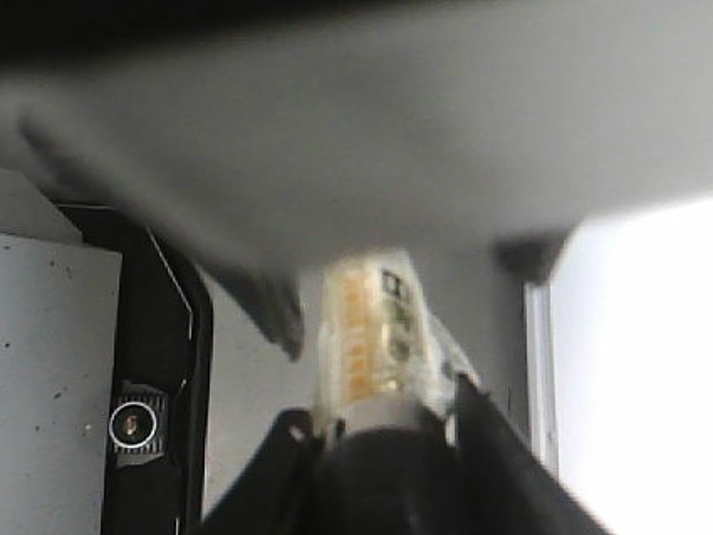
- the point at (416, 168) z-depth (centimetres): 11.8
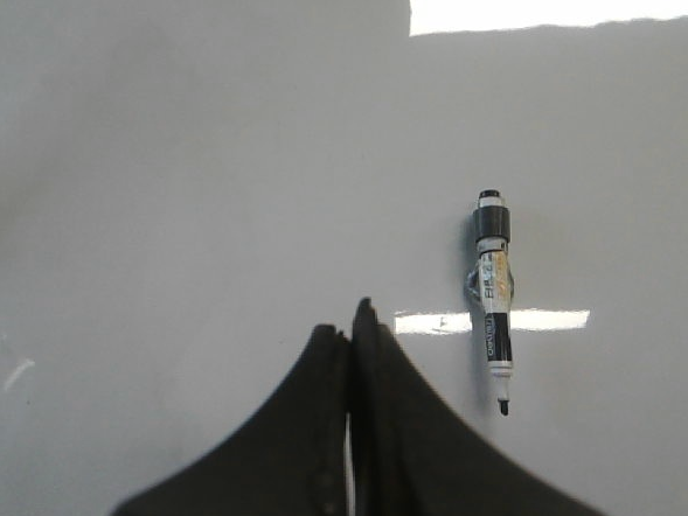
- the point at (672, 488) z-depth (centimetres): 35.4
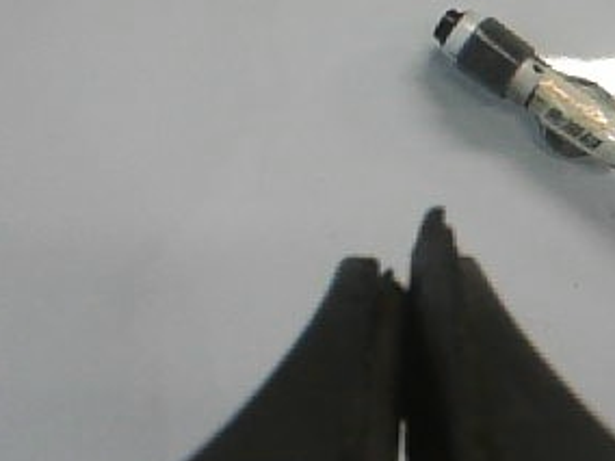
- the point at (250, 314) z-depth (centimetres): 40.8
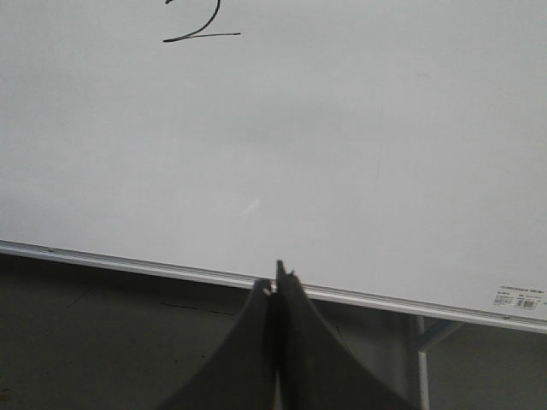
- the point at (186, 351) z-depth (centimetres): 110.9
